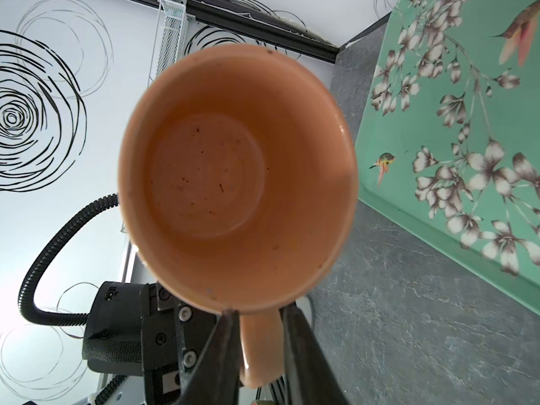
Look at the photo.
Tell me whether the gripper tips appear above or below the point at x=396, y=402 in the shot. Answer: above
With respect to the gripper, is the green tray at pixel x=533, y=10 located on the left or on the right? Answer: right
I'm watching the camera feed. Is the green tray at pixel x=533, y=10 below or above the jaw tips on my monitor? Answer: above
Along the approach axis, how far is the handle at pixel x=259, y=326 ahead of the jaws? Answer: about 0.7 centimetres
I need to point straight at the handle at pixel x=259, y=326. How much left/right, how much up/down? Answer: 0.1 centimetres left and 1.1 centimetres down
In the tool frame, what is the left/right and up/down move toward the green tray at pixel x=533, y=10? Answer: 24.6 centimetres right and 8.9 centimetres up
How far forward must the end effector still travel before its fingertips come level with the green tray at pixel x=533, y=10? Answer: about 22.6 centimetres
